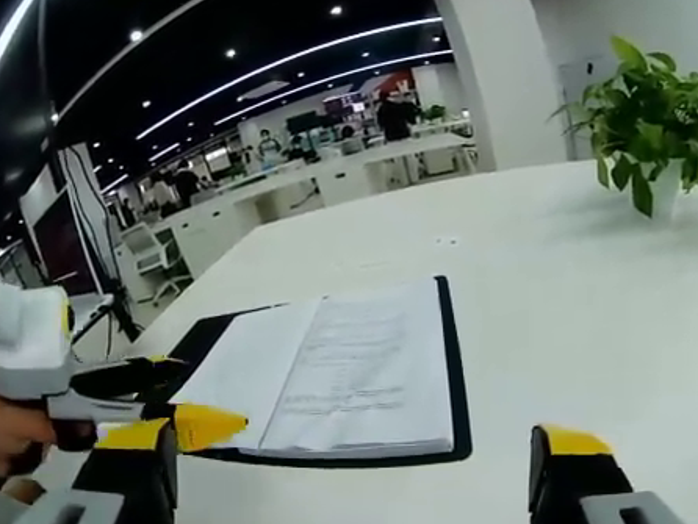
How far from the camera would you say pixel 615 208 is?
1.794ft

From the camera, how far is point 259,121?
5.849 meters

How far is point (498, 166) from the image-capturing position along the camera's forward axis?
8.313ft

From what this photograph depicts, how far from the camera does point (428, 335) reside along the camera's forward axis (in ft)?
1.209

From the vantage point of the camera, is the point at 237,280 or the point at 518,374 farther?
the point at 237,280

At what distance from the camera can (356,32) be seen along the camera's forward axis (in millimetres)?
4232

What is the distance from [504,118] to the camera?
2357 mm

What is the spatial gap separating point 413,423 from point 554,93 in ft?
9.959

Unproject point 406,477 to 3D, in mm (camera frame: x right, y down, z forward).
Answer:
(47, 173, 223)

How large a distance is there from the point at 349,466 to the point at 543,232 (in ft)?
1.730

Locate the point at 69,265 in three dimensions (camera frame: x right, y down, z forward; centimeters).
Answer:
(-61.5, -0.9, 53.7)

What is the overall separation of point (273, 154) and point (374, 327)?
5877mm

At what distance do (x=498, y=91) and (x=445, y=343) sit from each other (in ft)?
8.816

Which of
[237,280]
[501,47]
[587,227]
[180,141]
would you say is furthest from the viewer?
[180,141]

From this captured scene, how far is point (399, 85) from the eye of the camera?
5.773 m

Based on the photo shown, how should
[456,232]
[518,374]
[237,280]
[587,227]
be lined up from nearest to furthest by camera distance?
[518,374] < [587,227] < [456,232] < [237,280]

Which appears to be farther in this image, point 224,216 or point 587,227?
point 224,216

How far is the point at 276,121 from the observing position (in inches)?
231.81

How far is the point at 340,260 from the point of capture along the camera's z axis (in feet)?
2.289

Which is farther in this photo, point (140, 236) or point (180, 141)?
point (180, 141)

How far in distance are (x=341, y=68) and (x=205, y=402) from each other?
644.3 cm

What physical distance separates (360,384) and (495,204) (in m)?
0.621

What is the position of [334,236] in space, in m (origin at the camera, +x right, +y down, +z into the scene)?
(-0.039, -0.066, 0.864)
